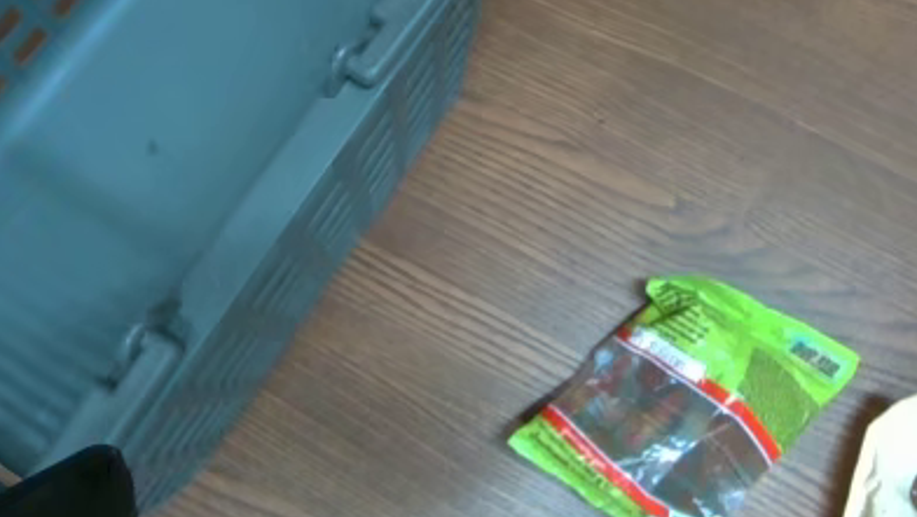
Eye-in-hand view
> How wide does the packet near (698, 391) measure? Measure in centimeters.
12.2 centimeters.
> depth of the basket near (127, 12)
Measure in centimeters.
50.0 centimeters.
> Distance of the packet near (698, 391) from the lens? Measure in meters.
0.440 meters.
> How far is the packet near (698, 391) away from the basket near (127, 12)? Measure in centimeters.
43.8 centimeters.
